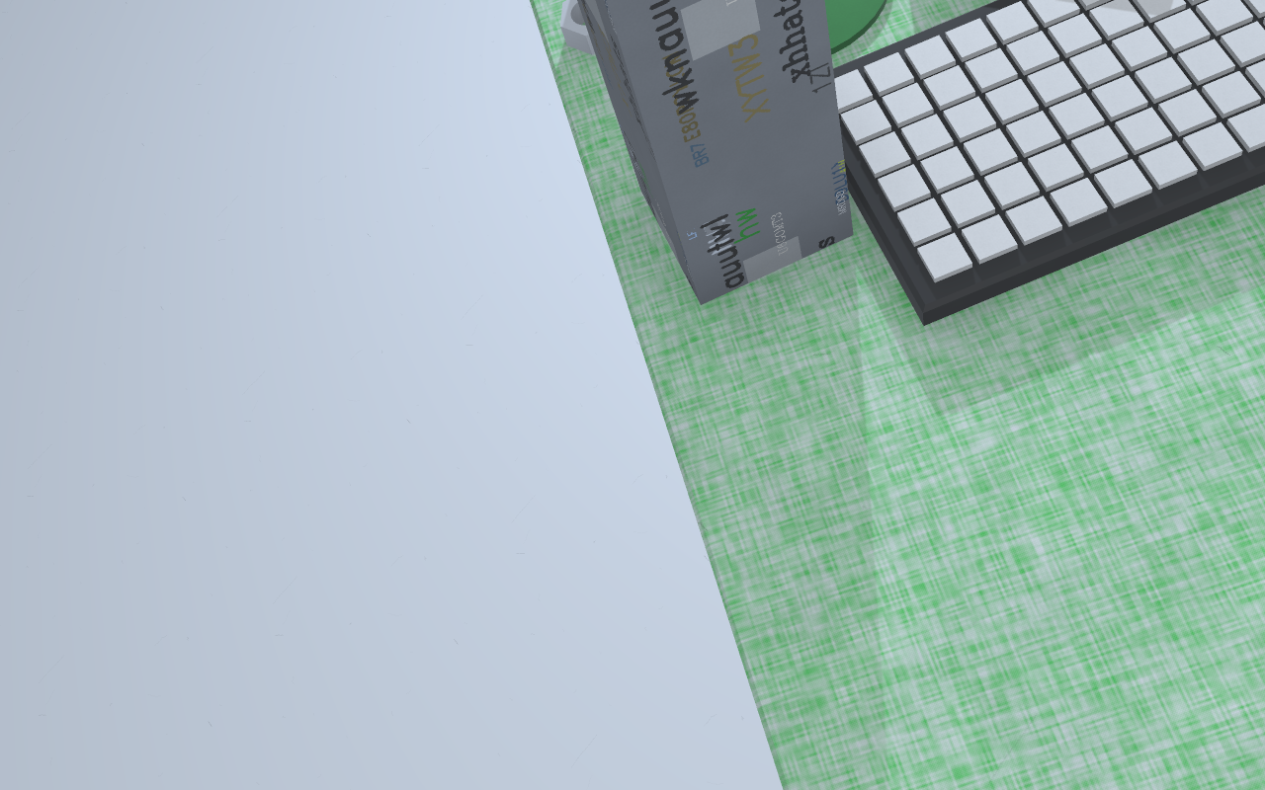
Input: Farther one, the surface at (827, 159) or the surface at (229, 679)?
Output: the surface at (229, 679)
Input: If I drew a straight line from the surface at (632, 121) to the surface at (850, 102), how long would it be? A rough figure will do.
Output: about 12 cm
Input: Where along the depth axis is the surface at (632, 121), counting from the camera? A rough figure will do.
Output: about 53 cm
Input: Given the surface at (850, 102) and the surface at (626, 322), return the one closer to the camera.
Output: the surface at (850, 102)
Input: how far is it the surface at (963, 785) to the surface at (626, 322)
A rough figure will do.
Output: about 87 cm
Input: Determine the distance from the surface at (697, 207) to the surface at (827, 159). A rough figure will do.
Output: about 5 cm
Input: Compute the depth of the surface at (697, 207) in camera coordinates. A rough figure will do.
Output: about 54 cm
